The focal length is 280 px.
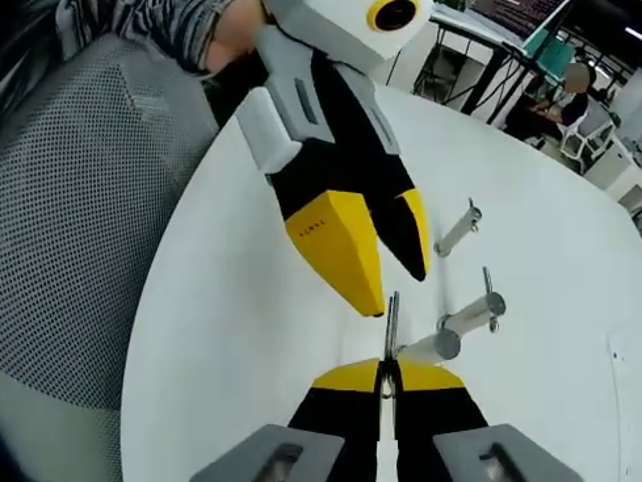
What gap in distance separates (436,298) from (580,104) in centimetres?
232.5

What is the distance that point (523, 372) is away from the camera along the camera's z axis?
194 mm

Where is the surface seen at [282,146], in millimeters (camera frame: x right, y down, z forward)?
(-14, -33, 93)

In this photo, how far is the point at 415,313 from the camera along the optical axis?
21.7 cm

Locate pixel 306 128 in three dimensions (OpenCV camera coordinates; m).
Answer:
(-0.006, -0.041, 0.096)

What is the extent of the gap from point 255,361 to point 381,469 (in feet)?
0.388

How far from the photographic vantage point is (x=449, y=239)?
23.7 centimetres

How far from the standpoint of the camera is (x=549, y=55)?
2.943ft

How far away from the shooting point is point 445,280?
239 millimetres

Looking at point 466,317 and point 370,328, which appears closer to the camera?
point 466,317

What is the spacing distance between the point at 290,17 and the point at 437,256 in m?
0.236

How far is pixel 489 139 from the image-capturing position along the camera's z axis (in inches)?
16.50

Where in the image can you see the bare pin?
[431, 346]

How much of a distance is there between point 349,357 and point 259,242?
0.383 ft

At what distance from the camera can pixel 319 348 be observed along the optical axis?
0.625ft

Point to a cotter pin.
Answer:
(391, 318)

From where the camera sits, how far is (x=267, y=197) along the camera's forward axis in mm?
256

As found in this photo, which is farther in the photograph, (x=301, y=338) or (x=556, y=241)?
(x=556, y=241)

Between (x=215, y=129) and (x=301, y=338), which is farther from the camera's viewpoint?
(x=215, y=129)
